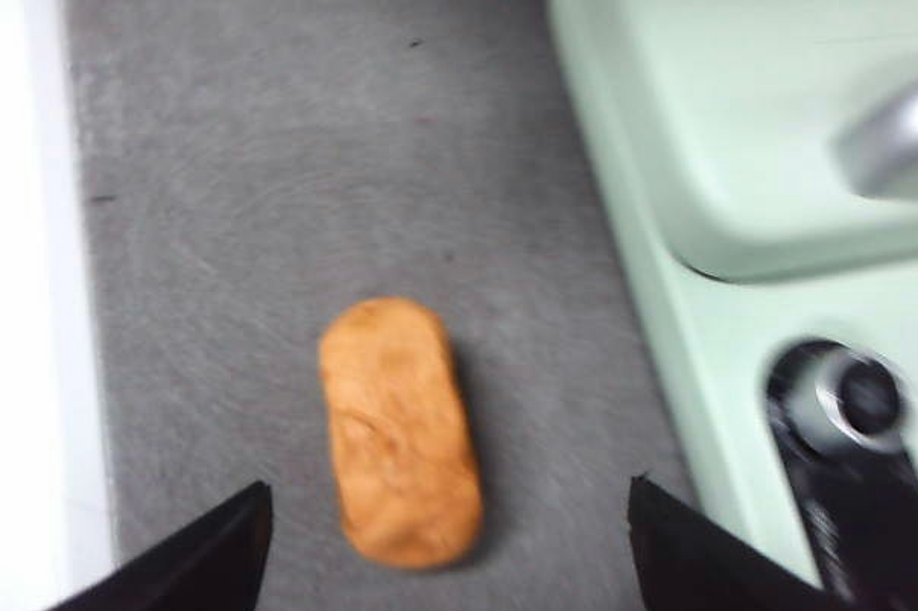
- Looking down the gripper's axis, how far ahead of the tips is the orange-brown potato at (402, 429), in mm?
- 96 mm along the approach axis.
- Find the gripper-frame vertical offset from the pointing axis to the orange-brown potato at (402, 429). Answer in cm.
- Move 3.8 cm down.
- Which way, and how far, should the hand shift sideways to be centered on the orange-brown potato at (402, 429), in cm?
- Just about 1.7 cm left.
